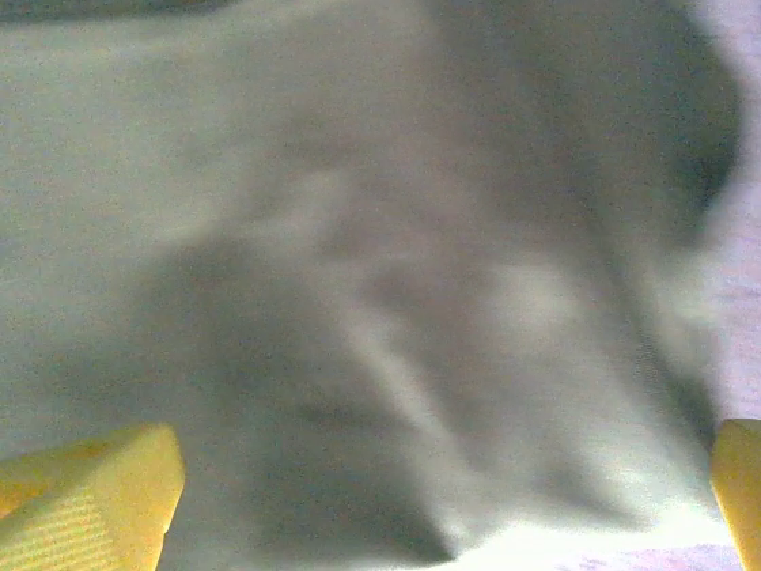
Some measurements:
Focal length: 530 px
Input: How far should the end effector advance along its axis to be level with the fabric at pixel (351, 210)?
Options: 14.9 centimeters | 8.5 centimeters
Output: 8.5 centimeters
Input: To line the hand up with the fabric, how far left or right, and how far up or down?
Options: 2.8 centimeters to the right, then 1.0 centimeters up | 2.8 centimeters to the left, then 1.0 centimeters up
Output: 2.8 centimeters to the left, then 1.0 centimeters up
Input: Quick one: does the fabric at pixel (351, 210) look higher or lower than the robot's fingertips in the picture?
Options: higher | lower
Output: higher
